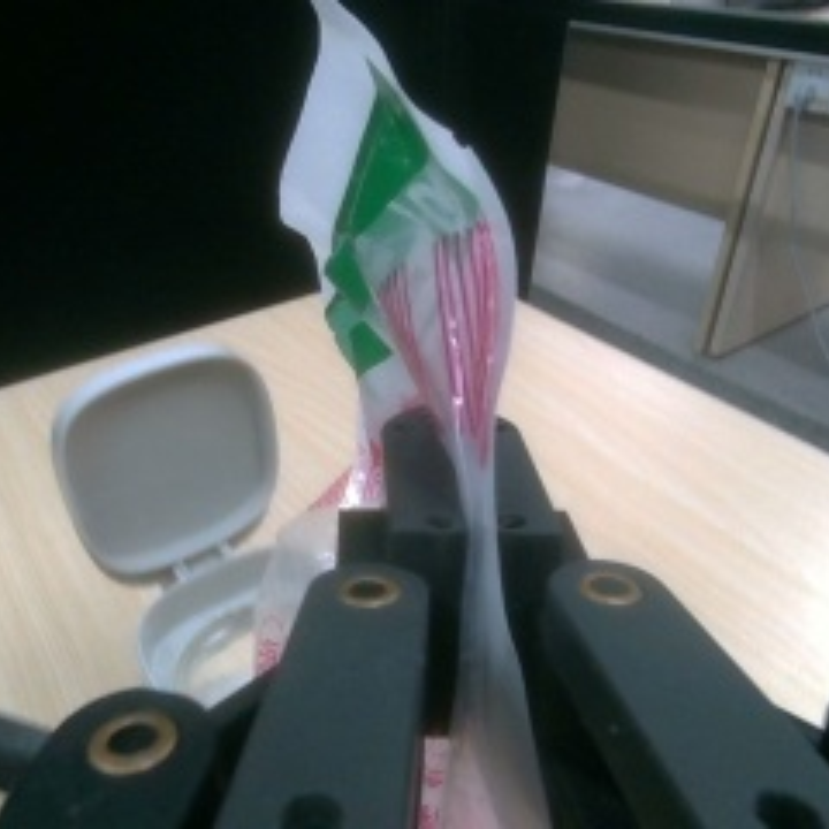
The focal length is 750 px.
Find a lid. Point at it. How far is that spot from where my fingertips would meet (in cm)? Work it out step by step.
Where the fingertips would meet: pixel (431, 459), depth ≈ 11.2 cm
Lid: pixel (160, 426), depth ≈ 24.4 cm
Forward = object depth − fingertip depth = 24.4 − 11.2 = 13.2 cm
Right of the fingertips ≈ -7.8 cm
Down from the fingertips ≈ -0.3 cm
Total distance = √(forward² + right² + down²) = √(13.2² + (-7.8)² + (-0.3)²) = 15.3 cm
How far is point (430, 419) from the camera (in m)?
0.104
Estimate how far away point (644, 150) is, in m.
1.817
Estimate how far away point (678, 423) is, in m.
0.522
